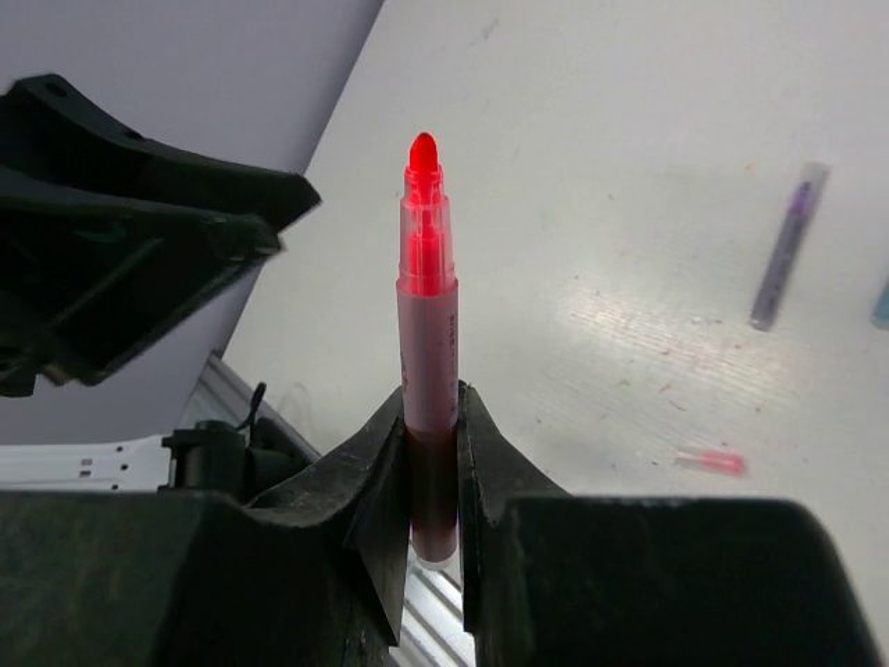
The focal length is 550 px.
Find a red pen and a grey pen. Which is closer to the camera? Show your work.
Red pen: at (427, 278), depth: about 9.3 cm
Grey pen: at (807, 193), depth: about 37.3 cm
Depths: 9.3 < 37.3
Closer: red pen
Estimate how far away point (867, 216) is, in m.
0.35
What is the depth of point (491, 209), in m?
0.55
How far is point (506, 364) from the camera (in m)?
0.49
